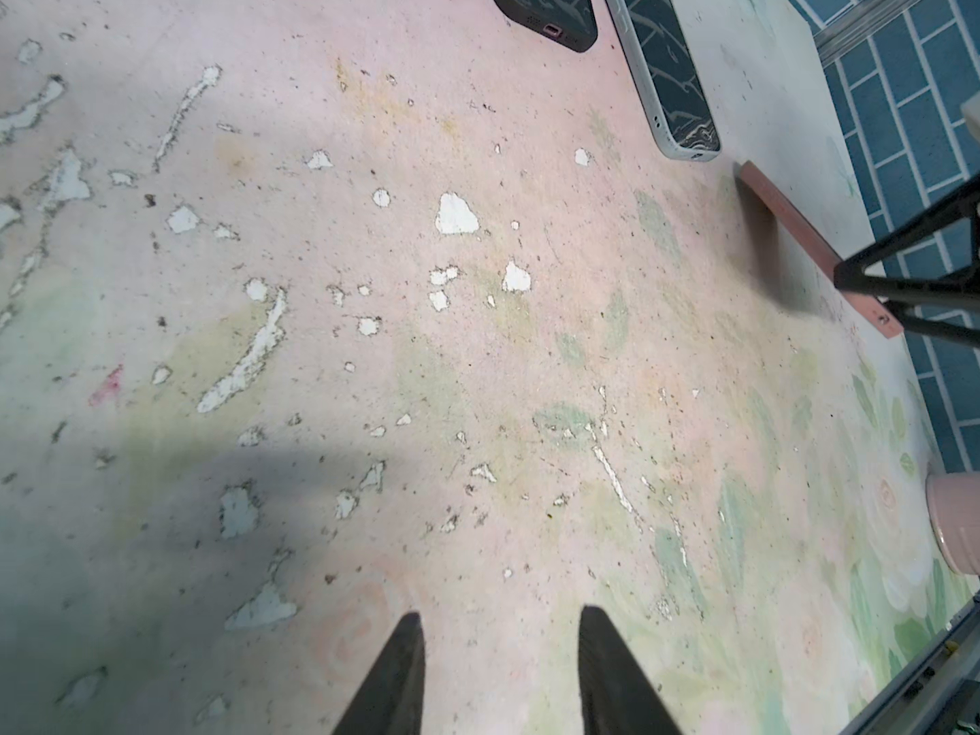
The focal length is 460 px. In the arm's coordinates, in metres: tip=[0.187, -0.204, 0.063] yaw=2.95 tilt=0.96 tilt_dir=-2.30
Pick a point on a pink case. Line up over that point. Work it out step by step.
Pink case: pixel (809, 240)
Going straight down, the gripper lands at: (385, 600)
Error right in the image ≈ 0.272 m
Error up in the image ≈ 0.190 m
Image right, in the arm's axes = (cos(yaw), sin(yaw)) = (cos(2.95), sin(2.95)) = (-0.982, 0.190)
Image up, in the arm's axes = (-sin(yaw), cos(yaw)) = (-0.190, -0.982)
Move = error right × image right + error up × image up = 0.272 × (-0.982, 0.190) + 0.190 × (-0.190, -0.982) = (-0.303, -0.135) m
New position = tip + move = (0.187, -0.204) + (-0.303, -0.135) = (-0.116, -0.339) m
Distance to move = √((-0.303)² + (-0.135)²) = 0.332 m
Lined up before moving (within 0.02 m)? 0.332 ≥ 0.02, so no
